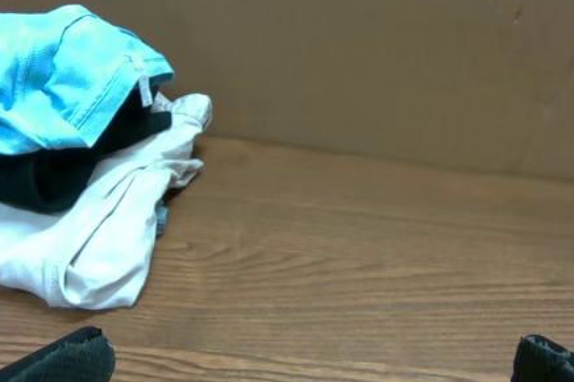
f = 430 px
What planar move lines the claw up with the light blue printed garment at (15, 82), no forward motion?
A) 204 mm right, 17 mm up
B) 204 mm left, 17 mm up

B)

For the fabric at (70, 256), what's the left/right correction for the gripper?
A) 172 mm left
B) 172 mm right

A)

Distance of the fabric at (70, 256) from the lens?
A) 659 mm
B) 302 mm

B)

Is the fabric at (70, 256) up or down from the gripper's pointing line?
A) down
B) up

A)

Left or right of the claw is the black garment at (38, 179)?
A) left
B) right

A)

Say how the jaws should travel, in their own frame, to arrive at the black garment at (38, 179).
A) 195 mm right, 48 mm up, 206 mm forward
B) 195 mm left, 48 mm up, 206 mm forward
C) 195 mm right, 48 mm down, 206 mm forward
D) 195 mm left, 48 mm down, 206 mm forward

D)

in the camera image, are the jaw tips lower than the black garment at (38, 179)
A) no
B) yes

B)

